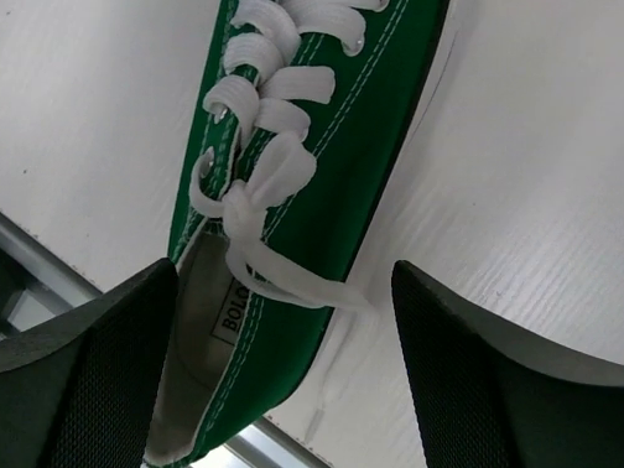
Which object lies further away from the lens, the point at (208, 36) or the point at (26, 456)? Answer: the point at (208, 36)
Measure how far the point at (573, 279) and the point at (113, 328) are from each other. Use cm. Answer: 17.9 cm
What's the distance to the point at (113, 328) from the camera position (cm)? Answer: 9.9 cm
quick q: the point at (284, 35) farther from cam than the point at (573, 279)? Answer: no
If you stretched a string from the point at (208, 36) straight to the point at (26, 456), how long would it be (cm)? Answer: 18.3 cm
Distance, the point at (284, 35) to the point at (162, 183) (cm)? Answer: 10.6 cm
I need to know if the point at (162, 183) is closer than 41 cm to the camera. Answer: yes
